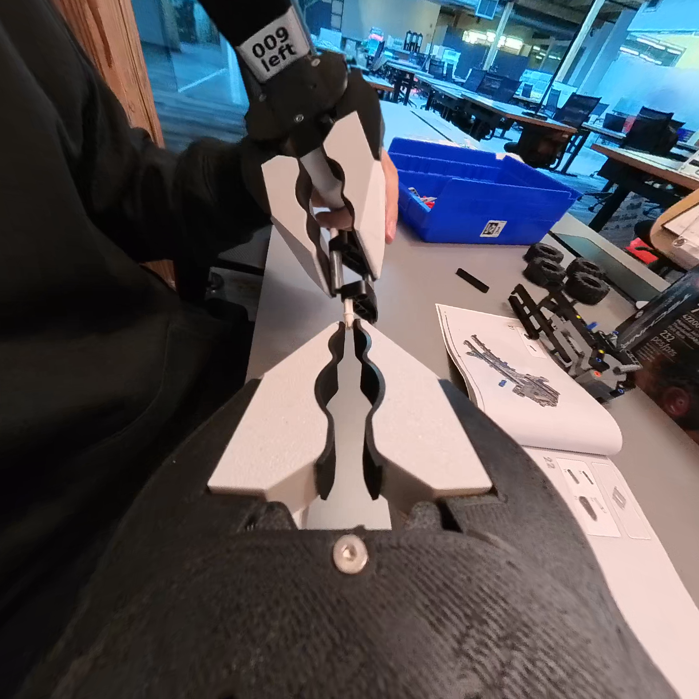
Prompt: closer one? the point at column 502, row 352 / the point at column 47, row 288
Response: the point at column 47, row 288

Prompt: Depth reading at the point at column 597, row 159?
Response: 487 centimeters

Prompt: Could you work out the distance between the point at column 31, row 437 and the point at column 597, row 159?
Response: 713 centimeters

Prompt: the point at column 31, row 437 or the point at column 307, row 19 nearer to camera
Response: the point at column 31, row 437

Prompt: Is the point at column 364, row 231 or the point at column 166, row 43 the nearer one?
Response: the point at column 364, row 231

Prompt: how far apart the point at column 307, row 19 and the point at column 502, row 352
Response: 689 centimeters

